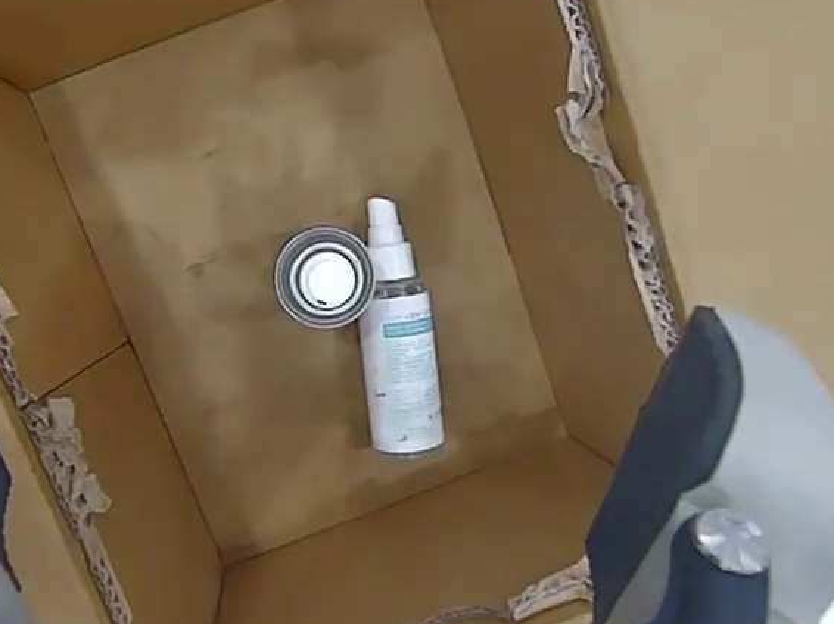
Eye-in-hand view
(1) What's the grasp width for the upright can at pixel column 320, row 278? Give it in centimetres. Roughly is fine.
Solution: 5
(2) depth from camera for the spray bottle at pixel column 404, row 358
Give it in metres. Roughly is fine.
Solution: 0.36
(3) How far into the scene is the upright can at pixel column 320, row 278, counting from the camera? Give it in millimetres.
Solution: 360
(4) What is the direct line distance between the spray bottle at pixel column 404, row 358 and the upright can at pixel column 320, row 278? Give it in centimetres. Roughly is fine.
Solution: 6
